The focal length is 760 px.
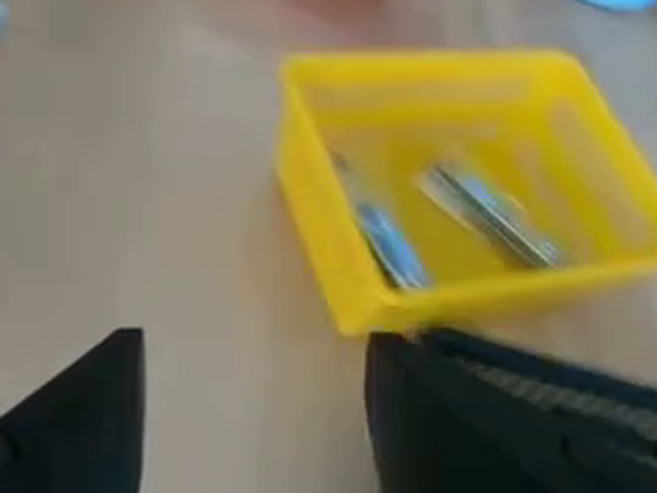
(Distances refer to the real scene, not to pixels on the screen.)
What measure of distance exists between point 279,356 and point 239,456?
4.4 cm

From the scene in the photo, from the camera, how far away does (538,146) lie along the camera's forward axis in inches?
15.36

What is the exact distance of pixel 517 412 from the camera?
0.276ft

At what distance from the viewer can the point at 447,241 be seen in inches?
14.23

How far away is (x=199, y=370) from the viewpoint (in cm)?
28.1

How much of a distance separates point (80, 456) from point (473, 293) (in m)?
0.221

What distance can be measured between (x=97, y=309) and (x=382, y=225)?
133 millimetres

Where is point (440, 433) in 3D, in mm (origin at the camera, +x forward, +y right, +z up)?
(85, 12, -20)

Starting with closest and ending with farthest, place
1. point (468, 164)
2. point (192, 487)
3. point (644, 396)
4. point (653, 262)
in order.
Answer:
point (192, 487) → point (644, 396) → point (653, 262) → point (468, 164)

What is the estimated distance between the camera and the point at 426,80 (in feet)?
1.114

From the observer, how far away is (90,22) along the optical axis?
0.356m

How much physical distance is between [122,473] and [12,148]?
251 mm

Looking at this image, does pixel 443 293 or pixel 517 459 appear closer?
pixel 517 459

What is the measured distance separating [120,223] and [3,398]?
8.7 centimetres

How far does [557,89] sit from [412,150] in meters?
0.072

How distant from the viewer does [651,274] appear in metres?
0.402

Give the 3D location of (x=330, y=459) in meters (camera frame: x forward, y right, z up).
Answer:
(0.284, 0.000, -0.078)

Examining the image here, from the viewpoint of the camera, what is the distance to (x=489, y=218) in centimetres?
37.2

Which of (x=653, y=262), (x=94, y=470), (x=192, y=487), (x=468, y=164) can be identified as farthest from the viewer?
(x=468, y=164)

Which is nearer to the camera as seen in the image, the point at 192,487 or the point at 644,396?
the point at 192,487

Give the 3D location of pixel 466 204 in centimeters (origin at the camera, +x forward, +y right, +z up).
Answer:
(37.4, 6.3, 2.0)

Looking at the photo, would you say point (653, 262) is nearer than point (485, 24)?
Yes

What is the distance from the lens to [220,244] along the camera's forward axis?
31.6 cm
